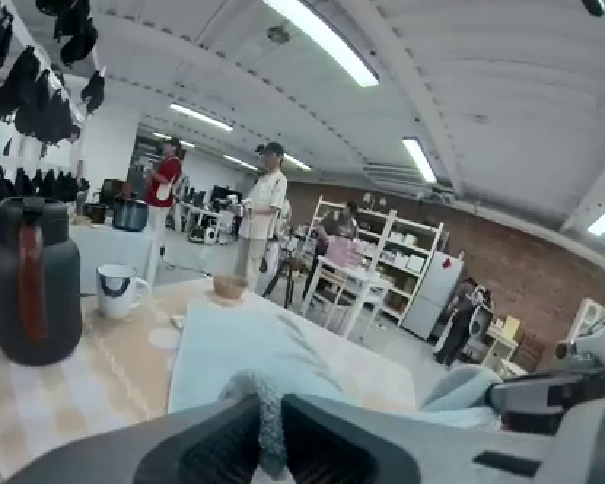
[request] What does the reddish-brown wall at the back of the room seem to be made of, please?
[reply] Brick
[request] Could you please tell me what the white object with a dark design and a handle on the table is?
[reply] A mug
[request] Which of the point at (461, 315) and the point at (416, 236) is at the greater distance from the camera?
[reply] The point at (416, 236)
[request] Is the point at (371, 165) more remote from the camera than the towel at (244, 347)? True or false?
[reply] True
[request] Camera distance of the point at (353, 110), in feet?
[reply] Approx. 10.4 feet
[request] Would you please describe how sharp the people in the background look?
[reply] They look somewhat soft and blurry, with little fine detail.
